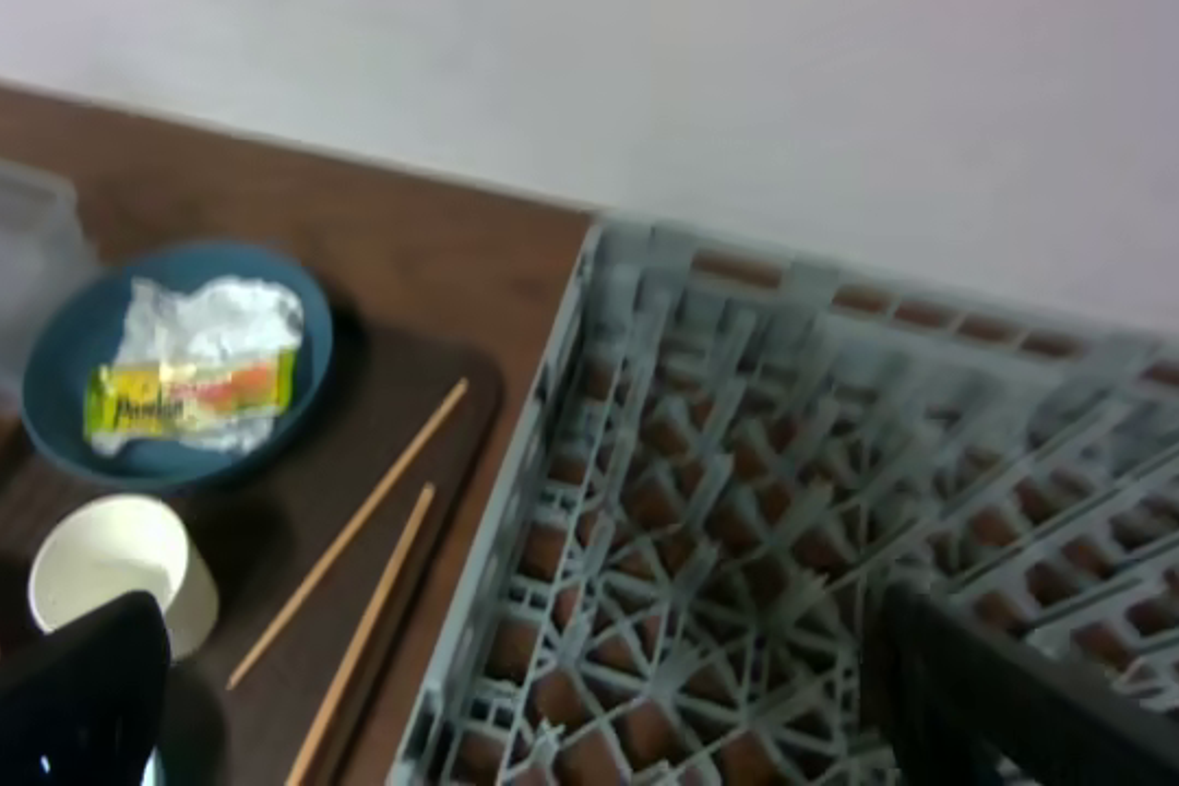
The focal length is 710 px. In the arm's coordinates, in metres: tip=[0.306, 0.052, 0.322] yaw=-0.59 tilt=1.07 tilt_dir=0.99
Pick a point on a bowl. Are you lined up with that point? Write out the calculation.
Bowl: pixel (153, 466)
Where the gripper would land if lowered straight down: below the picture
Error right in the picture ≈ -0.236 m
Error up in the picture ≈ 0.208 m
Picture right, in the arm's axes = (cos(yaw), sin(yaw)) = (cos(-0.59), sin(-0.59)) = (0.831, -0.556)
Picture up, in the arm's axes = (-sin(yaw), cos(yaw)) = (0.556, 0.831)
Move = error right × picture right + error up × picture up = -0.236 × (0.831, -0.556) + 0.208 × (0.556, 0.831) = (-0.080, 0.304) m
Goal = tip + move = (0.306, 0.052) + (-0.080, 0.304) = (0.226, 0.356) m
Length of the move = √((-0.080)² + 0.304²) = 0.314 m
Lined up (within 0.02 m)? 0.314 ≥ 0.02, so no
